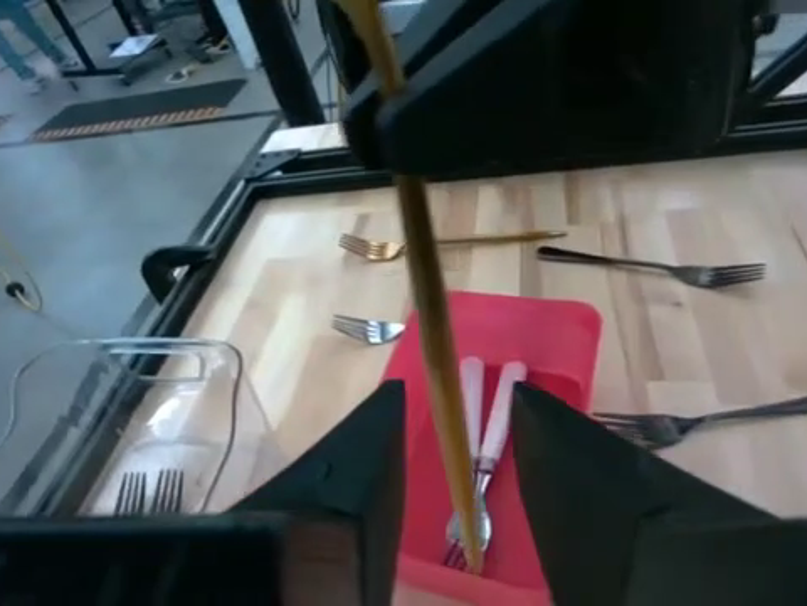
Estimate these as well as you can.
What distance is the gold fork at (x=377, y=251) from the robot's fingertips in meters? Leave out the unit.
0.438
Left of the end effector or right of it, where's the utensil at (x=653, y=431)?
right
For the hand to aim right at the utensil at (x=653, y=431), up or down according to its camera?
down
how far do my fingers have to go to hit the handle at (x=490, y=451), each way
In meters, please.
right by 0.041, down by 0.152, forward by 0.203
Which side would I find the dark fork at (x=705, y=276) on relative to my fingers, left or right?
right
Given the gripper's current pointing direction, how far ahead of the fingertips is the dark fork at (x=705, y=276) in meters? Leave out the unit.
0.318
